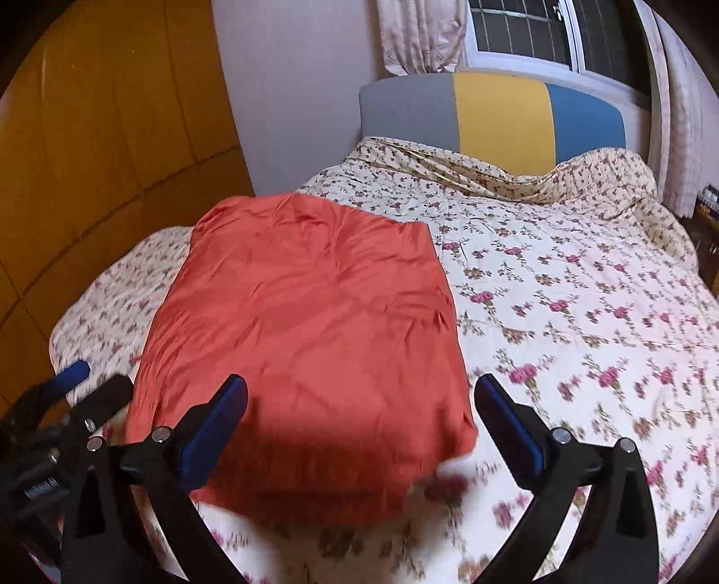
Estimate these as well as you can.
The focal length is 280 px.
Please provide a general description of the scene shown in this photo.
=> The photo shows a bedroom in which a reddish-orange fabric item lies on a bed covered with white, floral-patterned fabric. Behind the bed are a headboard with grey, yellow and blue sections, a window and light-coloured curtains, while a brown panelled surface stands on the left. Black gripper parts with blue pads are visible in the foreground.
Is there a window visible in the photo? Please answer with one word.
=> Yes
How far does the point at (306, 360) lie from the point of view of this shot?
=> Roughly 15.3 centimetres
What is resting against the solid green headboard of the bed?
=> The headboard is not solid green; it has grey, yellow and blue sections, and bunched floral fabric lies against it.
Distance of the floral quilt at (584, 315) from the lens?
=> Roughly 24.3 centimetres
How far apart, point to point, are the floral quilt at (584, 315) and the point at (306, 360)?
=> Roughly 30.8 centimetres
